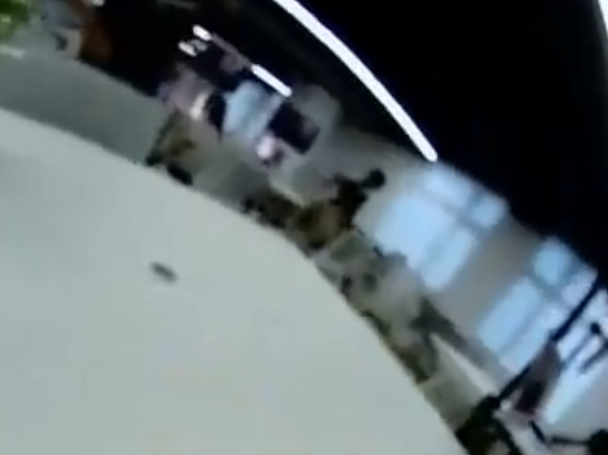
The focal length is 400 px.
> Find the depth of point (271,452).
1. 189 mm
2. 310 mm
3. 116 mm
2
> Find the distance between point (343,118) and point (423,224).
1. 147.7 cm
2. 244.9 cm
2
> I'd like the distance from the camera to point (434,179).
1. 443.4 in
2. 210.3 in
2
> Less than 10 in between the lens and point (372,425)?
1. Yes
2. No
2
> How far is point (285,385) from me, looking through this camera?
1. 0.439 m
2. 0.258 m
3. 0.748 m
1
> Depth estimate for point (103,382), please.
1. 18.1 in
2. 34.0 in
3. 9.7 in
3
